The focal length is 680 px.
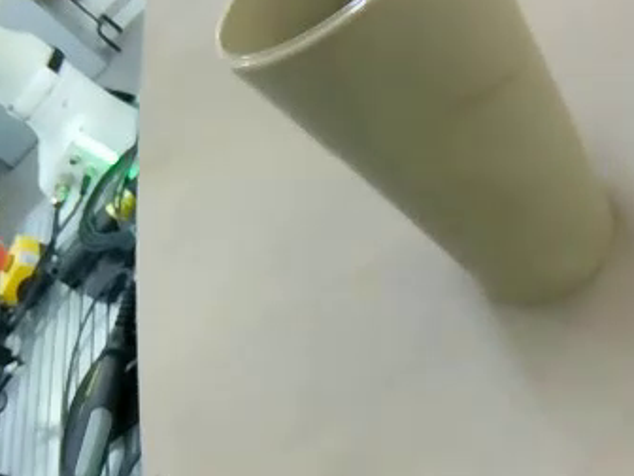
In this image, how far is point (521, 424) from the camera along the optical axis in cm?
24.8

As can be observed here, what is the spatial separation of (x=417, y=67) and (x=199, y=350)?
10.58 inches

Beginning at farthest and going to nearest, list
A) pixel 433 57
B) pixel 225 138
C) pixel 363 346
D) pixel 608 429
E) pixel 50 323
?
1. pixel 50 323
2. pixel 225 138
3. pixel 363 346
4. pixel 608 429
5. pixel 433 57

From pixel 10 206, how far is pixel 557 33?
3.985 metres

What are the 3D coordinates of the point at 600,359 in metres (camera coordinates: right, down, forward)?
(0.107, 0.045, 0.240)

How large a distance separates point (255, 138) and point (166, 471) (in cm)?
24.6

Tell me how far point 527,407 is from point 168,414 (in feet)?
0.728

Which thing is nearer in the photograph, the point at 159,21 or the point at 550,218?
the point at 550,218

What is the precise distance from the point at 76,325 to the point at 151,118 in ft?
1.112

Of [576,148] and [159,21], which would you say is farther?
[159,21]

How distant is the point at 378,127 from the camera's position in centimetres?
19.5

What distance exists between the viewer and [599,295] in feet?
0.839

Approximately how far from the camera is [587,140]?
30.0cm

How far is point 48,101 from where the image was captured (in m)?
0.913

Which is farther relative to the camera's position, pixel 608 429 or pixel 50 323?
pixel 50 323

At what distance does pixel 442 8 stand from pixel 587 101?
6.86 inches

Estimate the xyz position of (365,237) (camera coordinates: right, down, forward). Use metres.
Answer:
(0.025, -0.001, 0.362)

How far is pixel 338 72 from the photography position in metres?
0.179

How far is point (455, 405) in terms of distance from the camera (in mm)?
271

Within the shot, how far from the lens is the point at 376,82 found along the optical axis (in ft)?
0.591

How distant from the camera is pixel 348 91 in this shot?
184 millimetres

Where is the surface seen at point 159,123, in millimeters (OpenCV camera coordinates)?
(-149, -109, 634)

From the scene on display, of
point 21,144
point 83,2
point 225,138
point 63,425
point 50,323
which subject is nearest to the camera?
point 225,138
